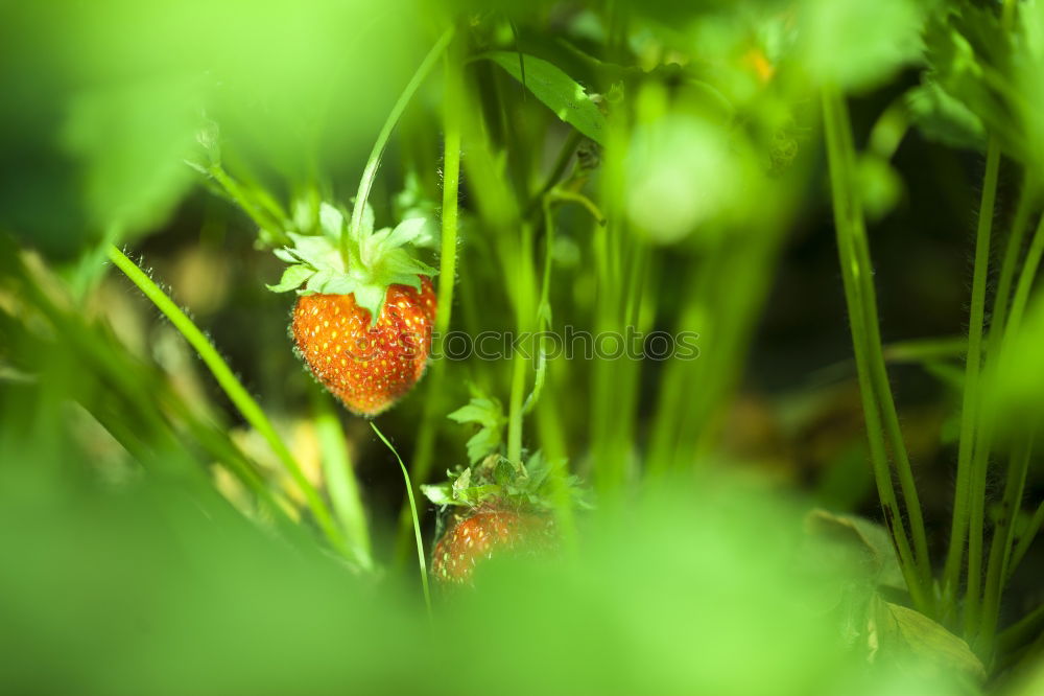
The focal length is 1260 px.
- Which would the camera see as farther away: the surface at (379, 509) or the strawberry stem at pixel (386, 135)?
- Probably the surface at (379, 509).
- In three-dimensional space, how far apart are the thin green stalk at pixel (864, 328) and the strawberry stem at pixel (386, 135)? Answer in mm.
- About 102 millimetres, straight-line.
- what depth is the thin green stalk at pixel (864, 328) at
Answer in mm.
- Maybe 249 millimetres.
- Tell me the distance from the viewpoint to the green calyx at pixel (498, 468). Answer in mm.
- 237 millimetres, roughly.
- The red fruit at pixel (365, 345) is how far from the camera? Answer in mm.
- Its depth is about 241 millimetres.
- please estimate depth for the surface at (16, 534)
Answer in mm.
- Somewhere near 144 millimetres.
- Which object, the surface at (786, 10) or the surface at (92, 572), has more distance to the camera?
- The surface at (786, 10) is more distant.
